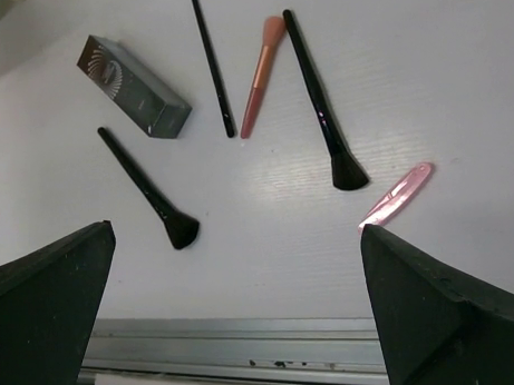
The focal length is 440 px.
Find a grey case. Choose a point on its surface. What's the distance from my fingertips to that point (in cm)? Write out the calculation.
Where the fingertips would meet: pixel (234, 234), depth ≈ 14.9 cm
Grey case: pixel (133, 99), depth ≈ 45.2 cm
Ahead = object depth − fingertip depth = 45.2 − 14.9 = 30.3 cm
Right of the fingertips ≈ -11.7 cm
Down from the fingertips ≈ -10.1 cm
Distance = √(ahead² + right² + down²) = √(30.3² + (-11.7)² + (-10.1)²) = 34.0 cm
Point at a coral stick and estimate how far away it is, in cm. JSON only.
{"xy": [261, 71], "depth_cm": 40.9}
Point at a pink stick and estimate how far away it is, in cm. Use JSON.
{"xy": [396, 194], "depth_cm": 35.2}
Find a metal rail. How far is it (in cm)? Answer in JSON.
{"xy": [242, 343], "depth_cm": 44.6}
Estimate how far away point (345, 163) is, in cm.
36.9
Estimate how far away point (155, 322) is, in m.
0.503
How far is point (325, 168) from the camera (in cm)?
38.6
